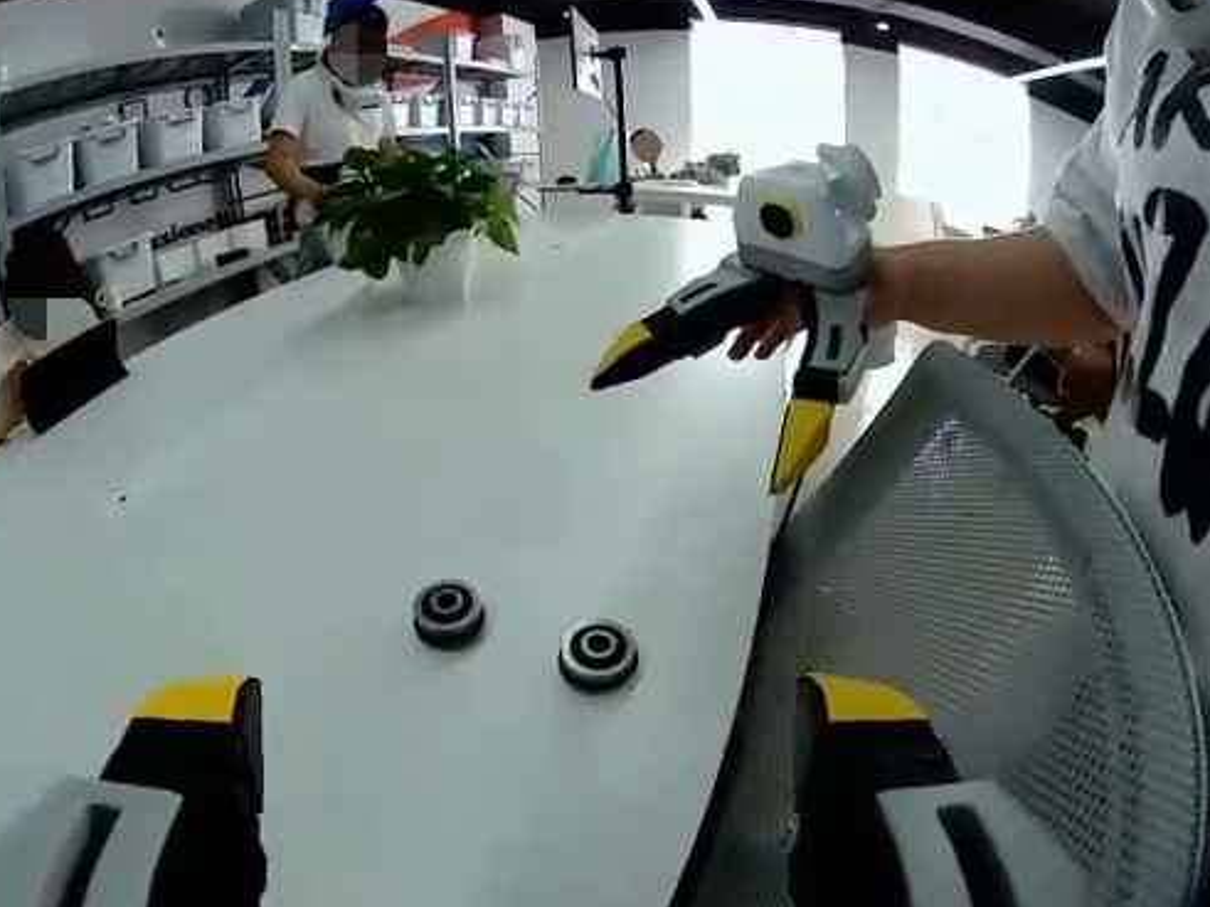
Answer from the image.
Q1. To pick up the small metal wheel located at (600, 659), how wide is it across? (Unit: centimeters)
A1. Approx. 4.2 cm.

Q2. How do the small metal wheel located at (600, 659) and the potted plant located at (407, 210) compare, which is closer to the camera?
A2. The small metal wheel.

